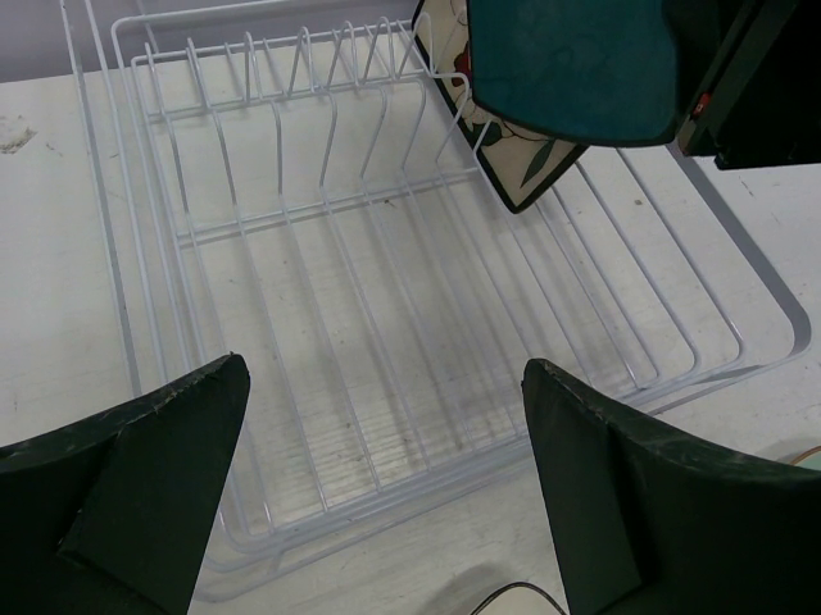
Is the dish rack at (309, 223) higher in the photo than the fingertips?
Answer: Yes
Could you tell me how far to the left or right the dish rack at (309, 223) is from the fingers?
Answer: Left by 6.0 centimeters
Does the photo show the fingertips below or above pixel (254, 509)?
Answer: Above
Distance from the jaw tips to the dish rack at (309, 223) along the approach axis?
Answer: Around 19.1 centimeters
